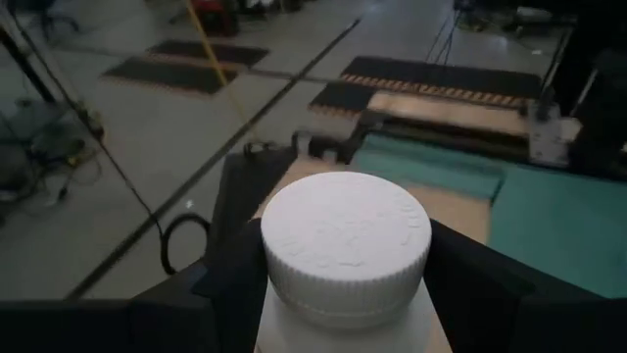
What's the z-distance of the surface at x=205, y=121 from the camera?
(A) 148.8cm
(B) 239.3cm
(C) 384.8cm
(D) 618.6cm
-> B
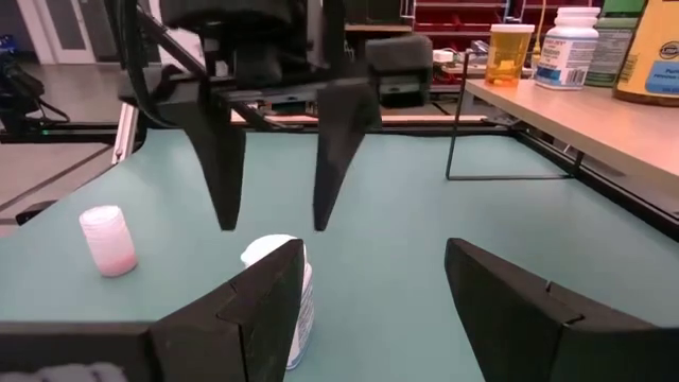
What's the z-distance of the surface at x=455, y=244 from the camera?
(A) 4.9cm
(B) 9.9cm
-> B
